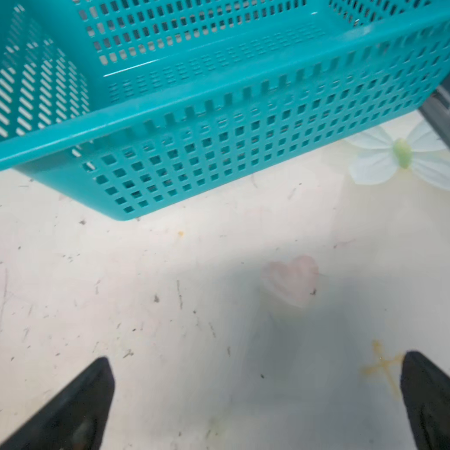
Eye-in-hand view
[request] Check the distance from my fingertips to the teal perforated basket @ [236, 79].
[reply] ~108 millimetres
